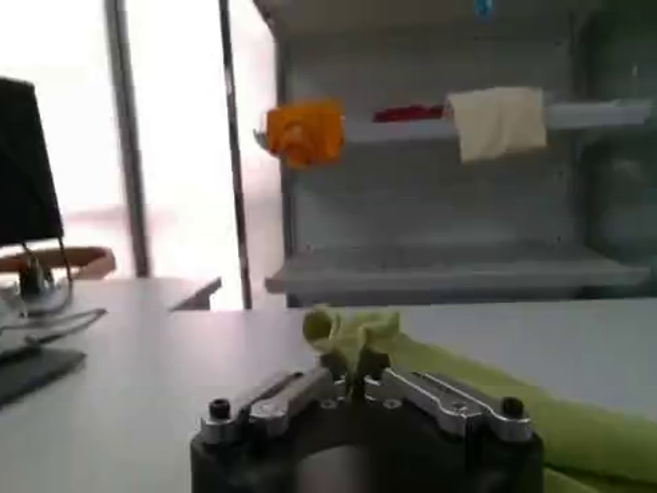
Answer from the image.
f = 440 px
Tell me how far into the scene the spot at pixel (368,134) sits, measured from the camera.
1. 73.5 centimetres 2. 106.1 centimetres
2.
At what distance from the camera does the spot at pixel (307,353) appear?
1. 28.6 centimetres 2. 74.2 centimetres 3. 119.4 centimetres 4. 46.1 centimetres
4.
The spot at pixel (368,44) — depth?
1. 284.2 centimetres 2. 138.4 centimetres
2.
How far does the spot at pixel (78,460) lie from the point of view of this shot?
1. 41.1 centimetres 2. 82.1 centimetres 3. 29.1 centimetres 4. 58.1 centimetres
3.
